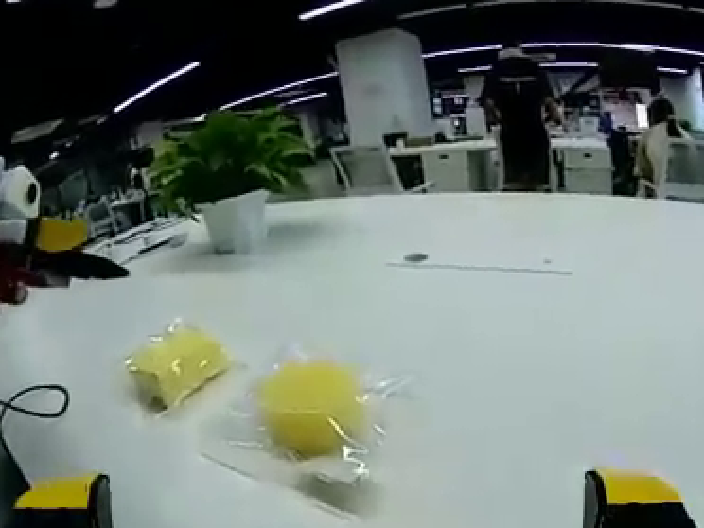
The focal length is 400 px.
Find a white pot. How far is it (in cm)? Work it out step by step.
Position in the image: (237, 224)
Edge pixels: (208, 234), (265, 218)
Apparent size = √((265 − 208)² + (234 − 218)²) = 59 px
Physical size ≈ 13.5 cm
Depth = focal length × physical size / apparent size = 400 × 13.5 / 59 = 91.5 cm
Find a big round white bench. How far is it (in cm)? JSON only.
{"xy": [648, 349], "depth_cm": 31.0}
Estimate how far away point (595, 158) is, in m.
2.403
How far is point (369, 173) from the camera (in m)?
2.517
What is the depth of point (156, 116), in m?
5.141
